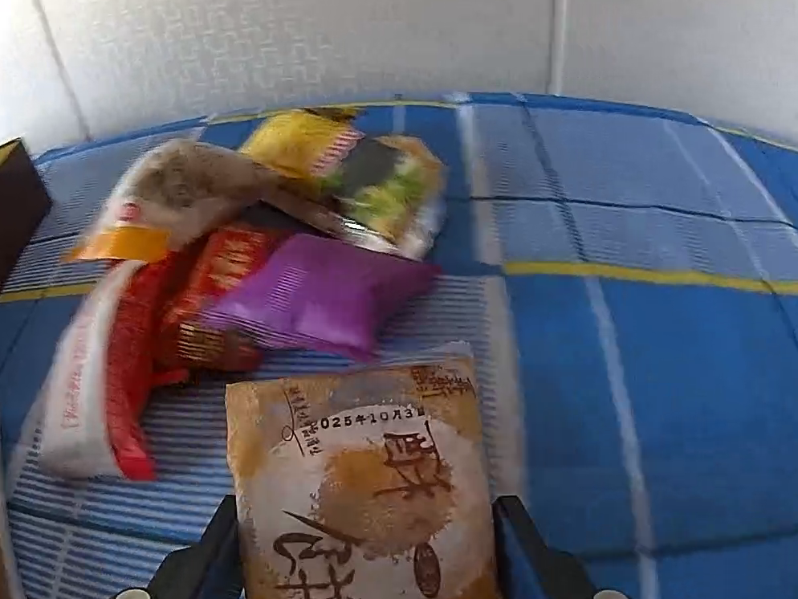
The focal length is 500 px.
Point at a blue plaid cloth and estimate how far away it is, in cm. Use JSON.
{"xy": [743, 390], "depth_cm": 12.5}
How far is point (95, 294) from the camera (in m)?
0.145
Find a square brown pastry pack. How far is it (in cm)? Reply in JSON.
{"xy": [365, 495], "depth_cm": 10.4}
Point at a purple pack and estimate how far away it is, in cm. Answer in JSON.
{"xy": [317, 294], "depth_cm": 13.4}
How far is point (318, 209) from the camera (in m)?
0.182
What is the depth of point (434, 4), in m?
0.263
